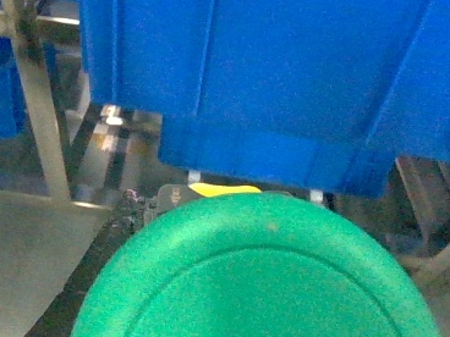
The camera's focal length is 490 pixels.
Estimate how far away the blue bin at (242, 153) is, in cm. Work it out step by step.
Physical span ~ 40.4 cm
Edge pixels: (162, 141), (387, 176)
Span in pixels = sqrt((387 - 162)**2 + (176 - 141)**2) = 228 px
Depth = focal length * physical span / span in pixels = 490 * 40.4 / 228 = 86.8 cm
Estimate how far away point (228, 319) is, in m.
0.068
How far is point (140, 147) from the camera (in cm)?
126.0
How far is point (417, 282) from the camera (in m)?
0.864
